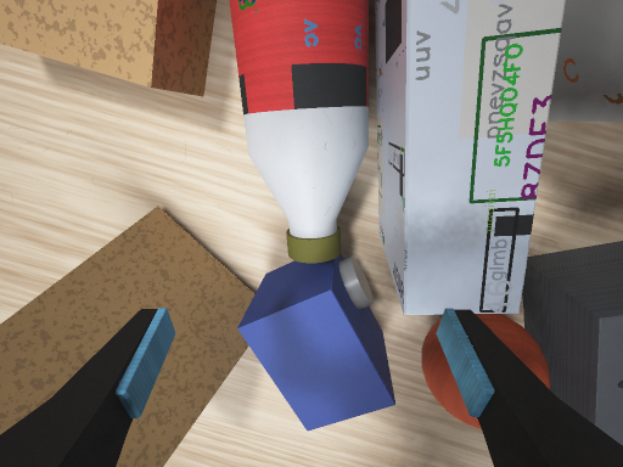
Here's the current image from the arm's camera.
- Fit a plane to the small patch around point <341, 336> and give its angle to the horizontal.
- 0°.
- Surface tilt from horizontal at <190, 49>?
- 90°.
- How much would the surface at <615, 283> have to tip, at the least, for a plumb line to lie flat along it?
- 0°.
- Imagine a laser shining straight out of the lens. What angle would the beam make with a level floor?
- 70°.
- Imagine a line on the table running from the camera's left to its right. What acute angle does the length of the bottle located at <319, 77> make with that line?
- 87°.
